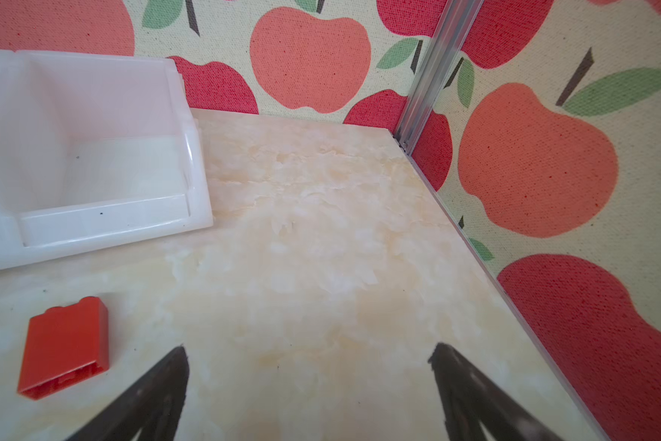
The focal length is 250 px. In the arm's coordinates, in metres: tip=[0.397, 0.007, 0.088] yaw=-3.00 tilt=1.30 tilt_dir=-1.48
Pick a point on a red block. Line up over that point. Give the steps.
Red block: pixel (68, 345)
Going straight down, the gripper lands at: (284, 412)
Offset right in the image ≈ -0.120 m
Offset up in the image ≈ 0.022 m
Image right, in the arm's axes = (cos(yaw), sin(yaw)) = (cos(-3.00), sin(-3.00)) = (-0.990, -0.141)
Image up, in the arm's axes = (-sin(yaw), cos(yaw)) = (0.141, -0.990)
Move = offset right × image right + offset up × image up = -0.120 × (-0.990, -0.141) + 0.022 × (0.141, -0.990) = (0.122, -0.005) m
New position = tip + move = (0.397, 0.007) + (0.122, -0.005) = (0.519, 0.002) m
Length of the move = √(0.122² + (-0.005)²) = 0.122 m
Already lined up (within 0.02 m)? 0.122 ≥ 0.02, so no
